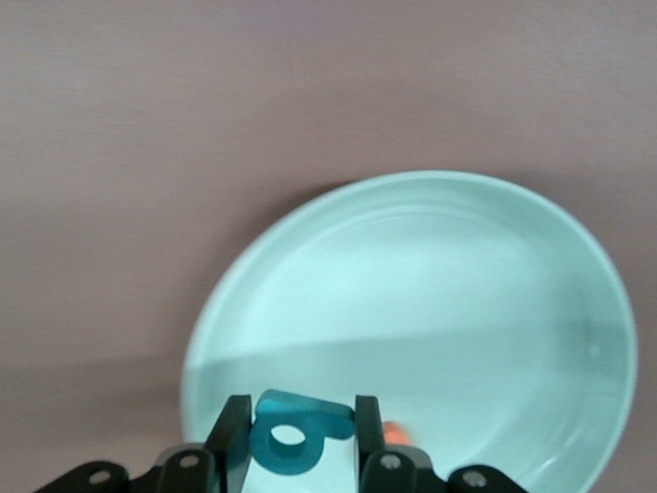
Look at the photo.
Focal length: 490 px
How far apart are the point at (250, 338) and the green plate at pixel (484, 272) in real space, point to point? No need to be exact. It's about 0.11 m.
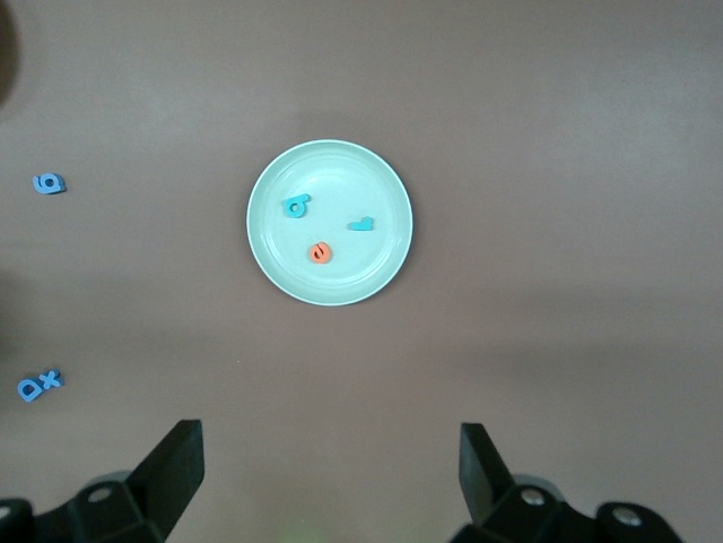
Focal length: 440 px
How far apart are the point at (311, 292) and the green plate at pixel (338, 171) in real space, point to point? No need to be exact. It's about 0.15 m.
